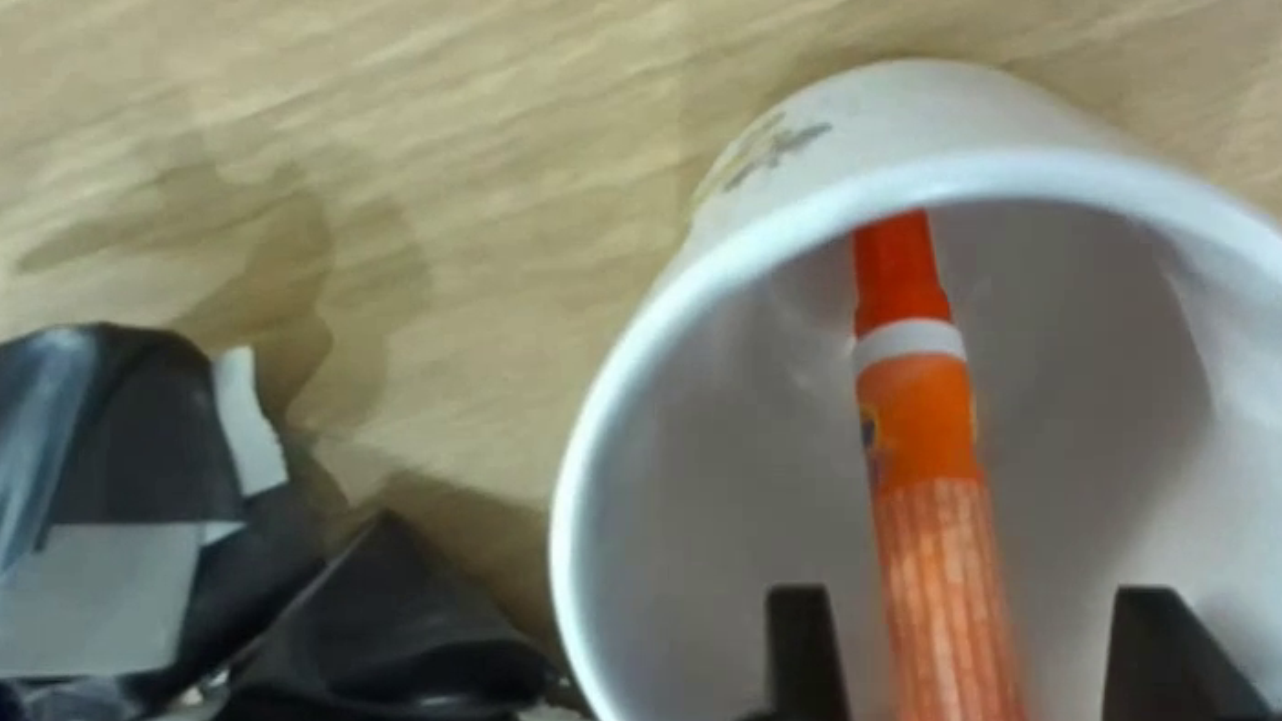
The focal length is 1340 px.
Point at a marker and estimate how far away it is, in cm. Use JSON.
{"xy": [948, 595], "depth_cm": 16.6}
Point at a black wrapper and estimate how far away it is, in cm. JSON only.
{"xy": [163, 579], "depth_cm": 19.5}
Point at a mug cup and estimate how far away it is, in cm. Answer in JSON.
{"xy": [1105, 469], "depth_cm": 20.3}
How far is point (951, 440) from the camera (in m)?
0.17
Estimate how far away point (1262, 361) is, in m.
0.16
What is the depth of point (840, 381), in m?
0.22
